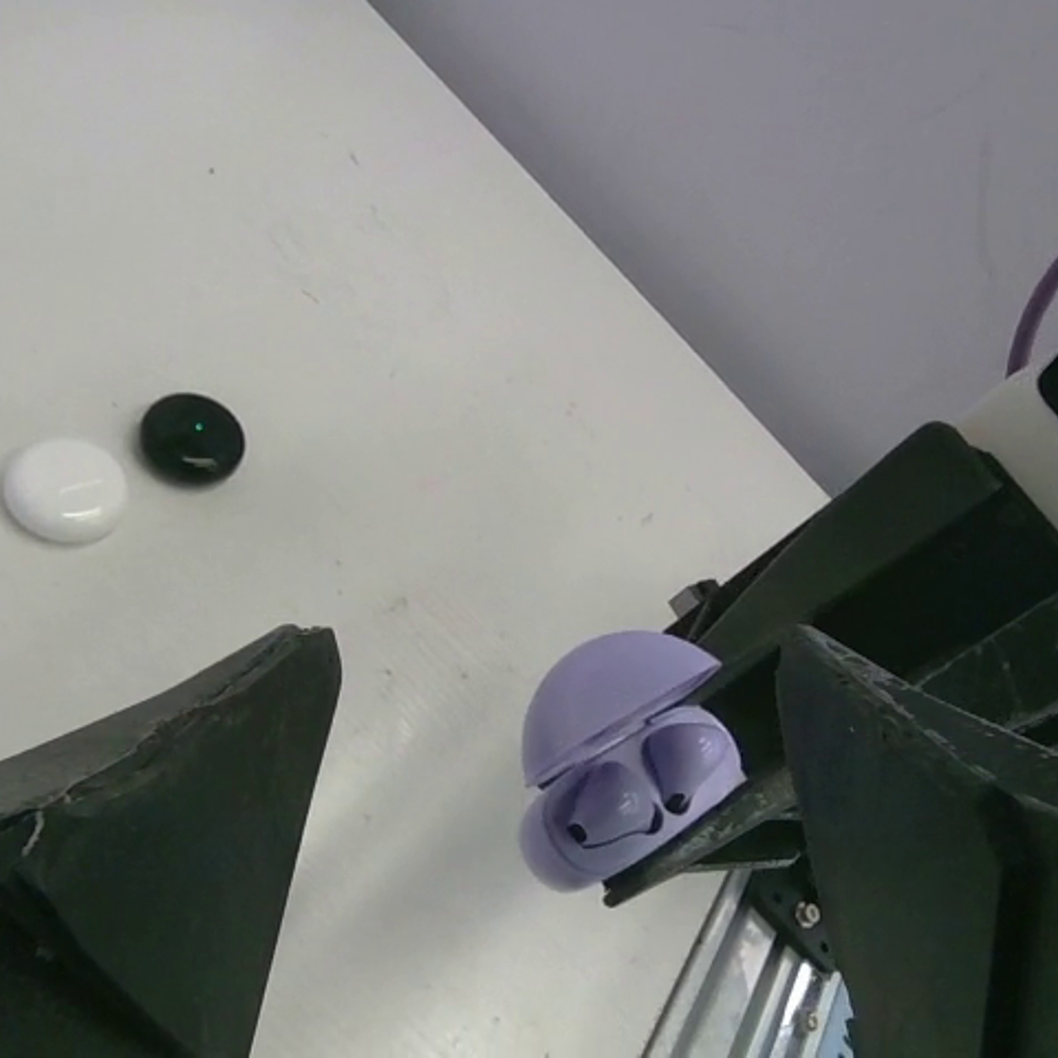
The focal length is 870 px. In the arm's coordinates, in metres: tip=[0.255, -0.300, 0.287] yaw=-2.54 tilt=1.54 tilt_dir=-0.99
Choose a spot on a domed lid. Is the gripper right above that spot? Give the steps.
Domed lid: at (616, 682)
Where the gripper would land: (192, 941)
Gap right in the image ~ 0.019 m
Gap up in the image ~ 0.001 m
Image right, in the arm's axes = (cos(yaw), sin(yaw)) = (cos(-2.54), sin(-2.54)) = (-0.824, -0.566)
Image up, in the arm's axes = (-sin(yaw), cos(yaw)) = (0.566, -0.824)
Move = gap right * image right + gap up * image up = 0.019 * (-0.824, -0.566) + 0.001 * (0.566, -0.824) = (-0.015, -0.012) m
Goal = tip + move = (0.255, -0.300) + (-0.015, -0.012) = (0.240, -0.312) m
Length of the move = sqrt((-0.015)**2 + (-0.012)**2) = 0.019 m
Lined up (within 0.02 m)? 0.019 < 0.02, so yes
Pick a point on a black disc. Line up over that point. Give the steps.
Black disc: at (192, 439)
Where the gripper would land: (192, 941)
Gap right in the image ~ -0.061 m
Gap up in the image ~ 0.211 m
Image right, in the arm's axes = (cos(yaw), sin(yaw)) = (cos(-2.54), sin(-2.54)) = (-0.824, -0.566)
Image up, in the arm's axes = (-sin(yaw), cos(yaw)) = (0.566, -0.824)
Move = gap right * image right + gap up * image up = -0.061 * (-0.824, -0.566) + 0.211 * (0.566, -0.824) = (0.170, -0.139) m
Goal = tip + move = (0.255, -0.300) + (0.170, -0.139) = (0.425, -0.439) m
Length of the move = sqrt(0.170**2 + (-0.139)**2) = 0.220 m
Lined up before the move (within 0.02 m)? 0.220 >= 0.02, so no
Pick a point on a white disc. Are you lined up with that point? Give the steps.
White disc: at (67, 490)
Where the gripper would land: (192, 941)
Gap right in the image ~ -0.101 m
Gap up in the image ~ 0.163 m
Image right, in the arm's axes = (cos(yaw), sin(yaw)) = (cos(-2.54), sin(-2.54)) = (-0.824, -0.566)
Image up, in the arm's axes = (-sin(yaw), cos(yaw)) = (0.566, -0.824)
Move = gap right * image right + gap up * image up = -0.101 * (-0.824, -0.566) + 0.163 * (0.566, -0.824) = (0.175, -0.077) m
Goal = tip + move = (0.255, -0.300) + (0.175, -0.077) = (0.430, -0.377) m
Length of the move = sqrt(0.175**2 + (-0.077)**2) = 0.191 m
Lined up (within 0.02 m)? 0.191 >= 0.02, so no
